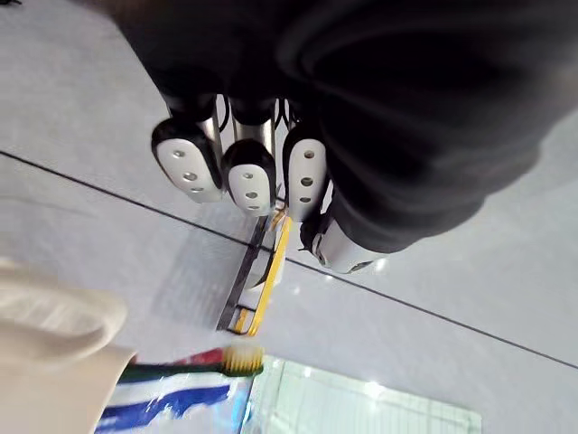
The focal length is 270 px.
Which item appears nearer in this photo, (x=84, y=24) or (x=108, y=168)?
(x=108, y=168)

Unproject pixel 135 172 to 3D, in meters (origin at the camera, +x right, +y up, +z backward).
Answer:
(-0.315, 0.106, -0.532)

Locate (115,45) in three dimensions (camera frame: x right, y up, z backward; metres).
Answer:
(-0.409, 0.405, -0.608)

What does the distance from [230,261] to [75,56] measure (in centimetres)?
53.6

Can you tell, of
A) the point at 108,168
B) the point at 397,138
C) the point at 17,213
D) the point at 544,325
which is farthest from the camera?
the point at 544,325

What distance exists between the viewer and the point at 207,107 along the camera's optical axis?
3.46 inches

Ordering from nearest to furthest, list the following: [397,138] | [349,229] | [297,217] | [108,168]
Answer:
1. [397,138]
2. [349,229]
3. [297,217]
4. [108,168]

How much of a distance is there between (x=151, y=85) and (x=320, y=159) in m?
0.69

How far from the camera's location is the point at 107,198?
49.5 cm

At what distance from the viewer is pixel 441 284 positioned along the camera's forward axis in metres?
0.61

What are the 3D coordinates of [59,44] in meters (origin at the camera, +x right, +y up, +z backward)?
(-0.492, 0.375, -0.553)

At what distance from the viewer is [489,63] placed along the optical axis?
4.2 cm

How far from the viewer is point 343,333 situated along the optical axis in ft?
1.83

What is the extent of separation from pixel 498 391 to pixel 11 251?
36.82 inches

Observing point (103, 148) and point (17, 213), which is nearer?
point (17, 213)

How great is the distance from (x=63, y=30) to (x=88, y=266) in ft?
1.70

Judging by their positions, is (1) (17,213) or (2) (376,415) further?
(2) (376,415)

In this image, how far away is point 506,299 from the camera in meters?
0.66

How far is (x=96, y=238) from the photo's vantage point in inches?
18.43

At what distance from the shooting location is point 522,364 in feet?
2.04

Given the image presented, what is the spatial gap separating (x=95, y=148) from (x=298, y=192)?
1.902 ft

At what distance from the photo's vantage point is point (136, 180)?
527 millimetres

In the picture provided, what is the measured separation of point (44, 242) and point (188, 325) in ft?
0.87
